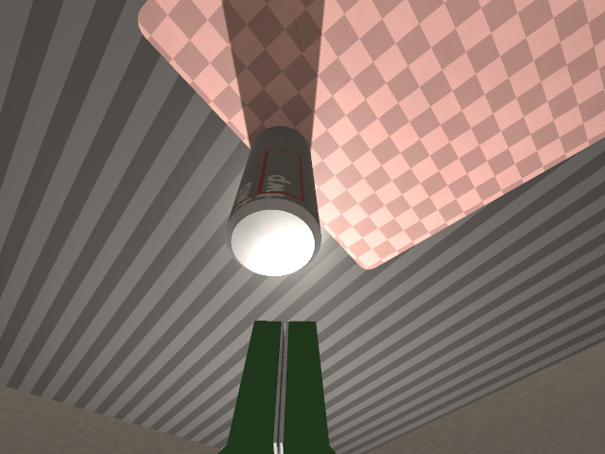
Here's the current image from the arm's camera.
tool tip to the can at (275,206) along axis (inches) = 2.5
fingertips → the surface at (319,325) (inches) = 12.4
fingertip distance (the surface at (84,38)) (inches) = 10.2
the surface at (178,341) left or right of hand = left
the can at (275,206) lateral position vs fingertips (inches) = left: 0.3
